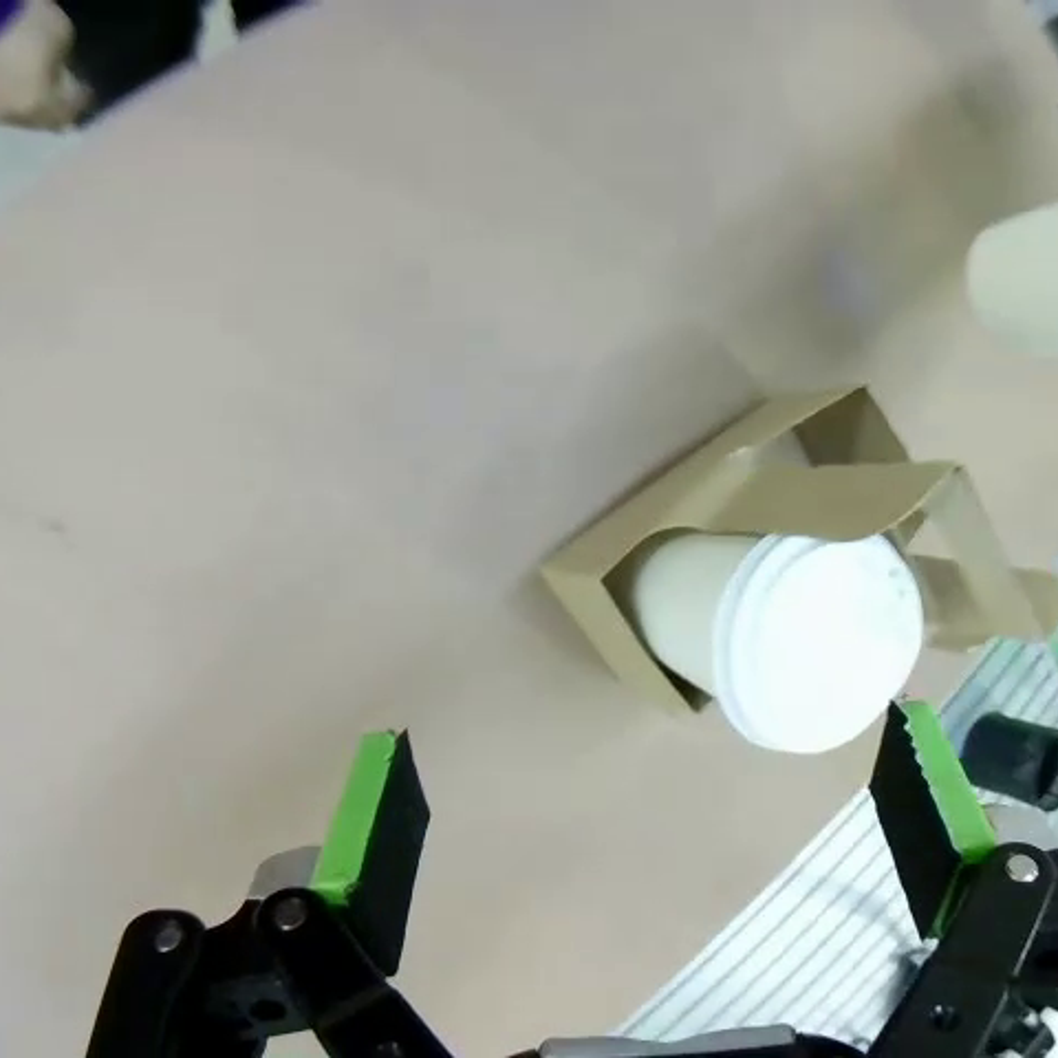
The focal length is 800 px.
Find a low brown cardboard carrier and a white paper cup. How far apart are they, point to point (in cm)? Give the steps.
Low brown cardboard carrier: at (862, 490), depth ≈ 27.6 cm
White paper cup: at (799, 629), depth ≈ 27.1 cm
Gap in the image plane ≈ 5.5 cm
Depth gap = 27.6 − 27.1 = 0.5 cm
Straight-line distance = √(gap in the image plane² + depth gap²) = √(5.5² + 0.5²) = 5.5 cm
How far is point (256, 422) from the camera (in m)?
0.372
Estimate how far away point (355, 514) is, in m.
0.391
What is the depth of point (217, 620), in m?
0.365
